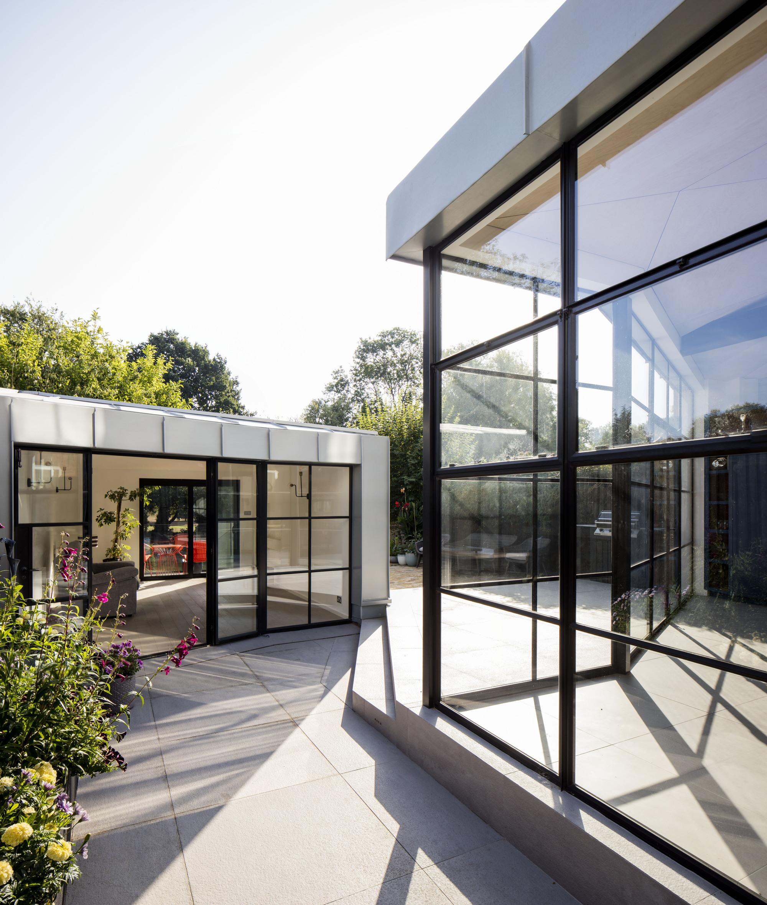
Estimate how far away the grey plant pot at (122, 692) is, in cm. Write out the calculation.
Edges: (121, 677), (118, 713)
True span ≈ 28.9 cm
Span in the image = √((121 - 118)² + (713 - 677)²) = 36 px
Focal length ≈ 480 px
Depth = focal length · true span / span in the image = 480 · 28.9 / 36 = 385.3 cm
